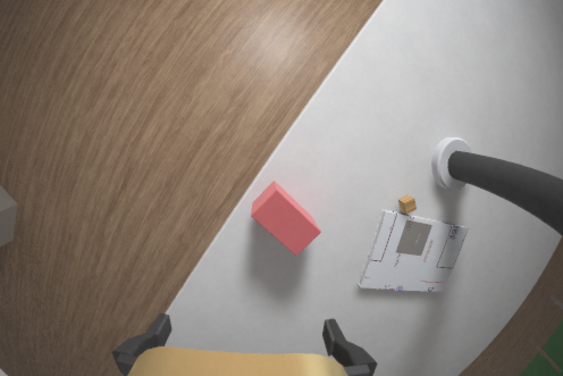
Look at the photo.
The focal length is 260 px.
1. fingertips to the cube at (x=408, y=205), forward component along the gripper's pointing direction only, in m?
Around 0.223 m forward.
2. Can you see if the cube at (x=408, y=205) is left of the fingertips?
Nope.
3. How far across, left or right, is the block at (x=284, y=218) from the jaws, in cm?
That's 3.5 cm right.
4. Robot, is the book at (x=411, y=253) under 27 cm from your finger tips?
Nope.
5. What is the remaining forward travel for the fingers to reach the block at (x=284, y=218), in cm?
17.7 cm in the pointing direction.
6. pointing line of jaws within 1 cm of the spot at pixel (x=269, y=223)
Nope.
